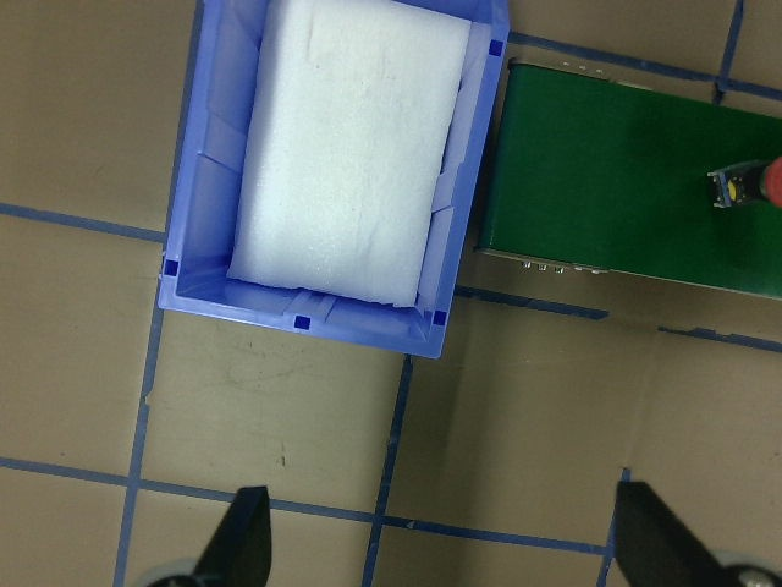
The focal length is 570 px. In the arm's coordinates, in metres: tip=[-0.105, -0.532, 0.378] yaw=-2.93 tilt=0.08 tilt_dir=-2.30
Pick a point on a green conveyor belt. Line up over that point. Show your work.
Green conveyor belt: pixel (601, 184)
Spot straight below the gripper: (392, 355)
Offset right in the image ≈ 0.179 m
Offset up in the image ≈ 0.126 m
Image right, in the arm's axes = (cos(yaw), sin(yaw)) = (cos(-2.93), sin(-2.93)) = (-0.978, -0.210)
Image up, in the arm's axes = (-sin(yaw), cos(yaw)) = (0.210, -0.978)
Move = offset right × image right + offset up × image up = 0.179 × (-0.978, -0.210) + 0.126 × (0.210, -0.978) = (-0.149, -0.161) m
New position = tip + move = (-0.105, -0.532) + (-0.149, -0.161) = (-0.254, -0.693) m
Distance to move = √((-0.149)² + (-0.161)²) = 0.219 m
Lined up before the move (within 0.02 m)? 0.219 ≥ 0.02, so no
